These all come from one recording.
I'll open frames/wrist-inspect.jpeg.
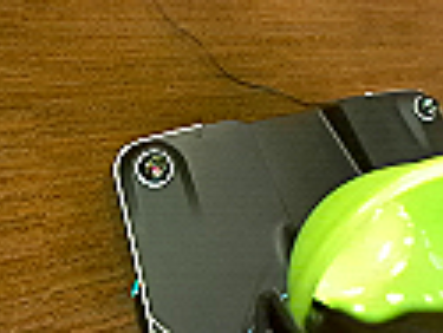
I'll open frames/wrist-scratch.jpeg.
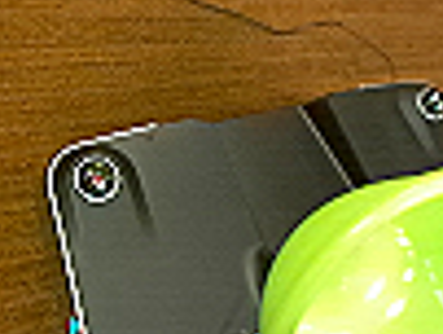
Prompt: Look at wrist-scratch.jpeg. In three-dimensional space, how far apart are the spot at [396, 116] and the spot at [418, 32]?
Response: 47.7cm

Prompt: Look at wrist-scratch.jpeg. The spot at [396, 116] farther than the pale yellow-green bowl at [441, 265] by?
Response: 52.8cm

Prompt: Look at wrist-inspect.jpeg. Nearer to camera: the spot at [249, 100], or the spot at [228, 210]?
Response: The spot at [228, 210]

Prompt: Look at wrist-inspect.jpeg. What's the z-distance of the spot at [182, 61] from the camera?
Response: 78.5cm

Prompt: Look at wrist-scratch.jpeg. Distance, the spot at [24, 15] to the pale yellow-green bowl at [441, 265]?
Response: 86.9cm

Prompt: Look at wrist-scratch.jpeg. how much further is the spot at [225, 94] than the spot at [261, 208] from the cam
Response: 16.4cm

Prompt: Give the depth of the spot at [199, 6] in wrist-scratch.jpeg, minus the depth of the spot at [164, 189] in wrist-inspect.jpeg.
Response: 39.9cm

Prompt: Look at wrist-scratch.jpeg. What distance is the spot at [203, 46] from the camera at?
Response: 80.8cm

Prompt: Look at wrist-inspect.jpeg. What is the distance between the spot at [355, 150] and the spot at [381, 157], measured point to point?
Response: 4.5cm

